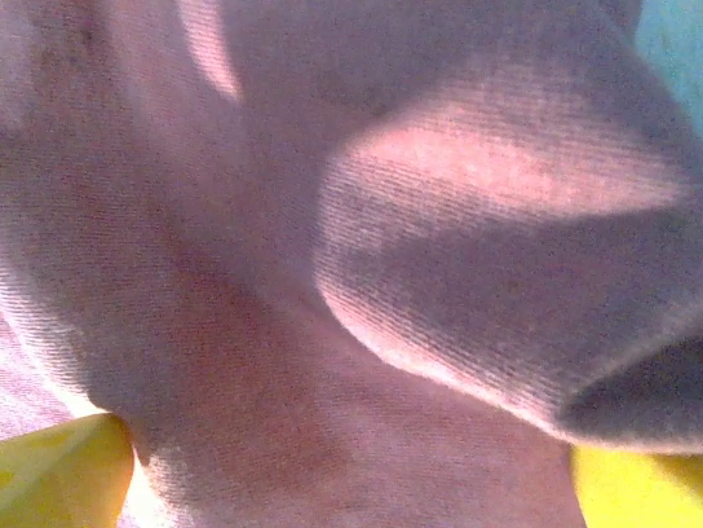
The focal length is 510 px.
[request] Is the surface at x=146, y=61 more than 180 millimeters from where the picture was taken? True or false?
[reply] false
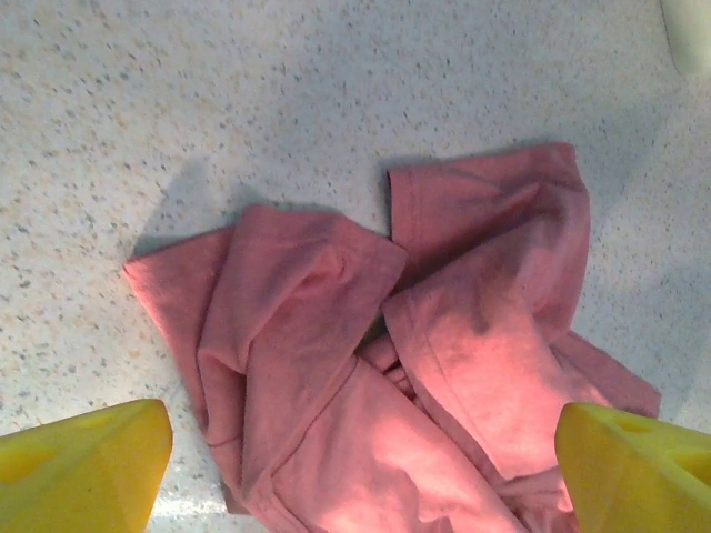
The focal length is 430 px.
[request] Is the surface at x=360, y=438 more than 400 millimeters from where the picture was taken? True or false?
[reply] false
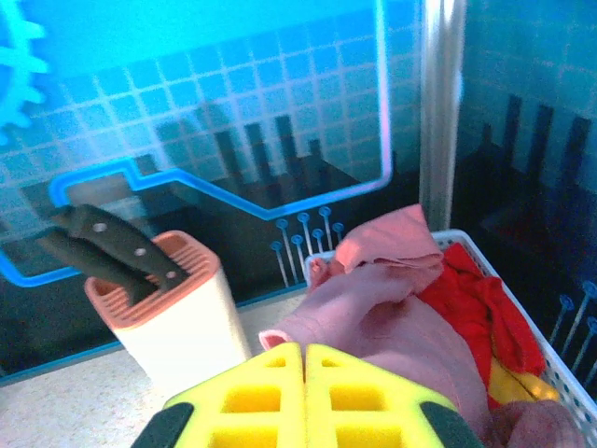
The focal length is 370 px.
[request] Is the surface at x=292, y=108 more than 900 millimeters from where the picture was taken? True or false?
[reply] false
